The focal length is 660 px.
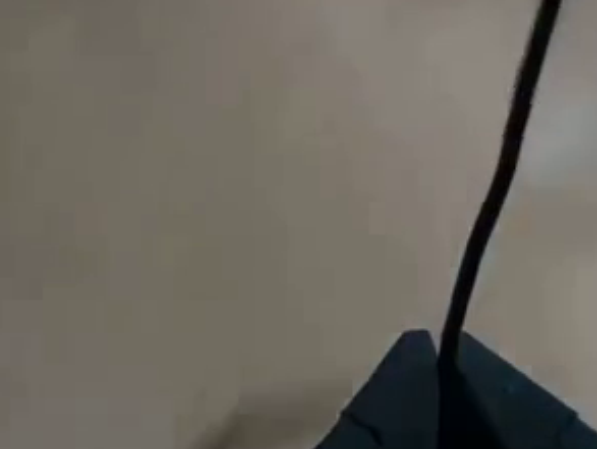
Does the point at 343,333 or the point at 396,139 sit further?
the point at 396,139

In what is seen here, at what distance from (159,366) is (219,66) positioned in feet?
0.299

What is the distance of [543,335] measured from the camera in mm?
163

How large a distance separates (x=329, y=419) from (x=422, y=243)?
0.178ft

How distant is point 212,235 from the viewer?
16.3cm

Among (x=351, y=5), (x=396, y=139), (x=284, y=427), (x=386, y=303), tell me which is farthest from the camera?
(x=351, y=5)

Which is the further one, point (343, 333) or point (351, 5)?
point (351, 5)

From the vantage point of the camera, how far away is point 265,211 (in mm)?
169

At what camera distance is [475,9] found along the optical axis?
9.15 inches

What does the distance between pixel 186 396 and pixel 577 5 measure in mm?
208

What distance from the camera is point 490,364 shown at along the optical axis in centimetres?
8.7

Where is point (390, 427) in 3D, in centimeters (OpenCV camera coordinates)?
(1.0, 2.2, 6.9)

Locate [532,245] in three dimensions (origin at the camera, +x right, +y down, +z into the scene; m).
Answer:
(0.065, 0.006, 0.178)

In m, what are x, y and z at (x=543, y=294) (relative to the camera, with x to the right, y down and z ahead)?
(0.065, 0.019, 0.170)

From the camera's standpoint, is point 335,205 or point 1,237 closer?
point 1,237

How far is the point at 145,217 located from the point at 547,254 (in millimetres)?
107

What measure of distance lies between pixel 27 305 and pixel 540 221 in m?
0.133

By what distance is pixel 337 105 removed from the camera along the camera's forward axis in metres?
0.194

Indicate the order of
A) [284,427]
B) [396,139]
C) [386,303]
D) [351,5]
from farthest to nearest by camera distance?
[351,5] > [396,139] > [386,303] > [284,427]

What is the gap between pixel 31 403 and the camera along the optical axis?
13.5 centimetres

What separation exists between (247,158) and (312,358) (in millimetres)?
58

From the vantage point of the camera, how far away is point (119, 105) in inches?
7.08

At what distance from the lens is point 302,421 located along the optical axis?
14.1cm
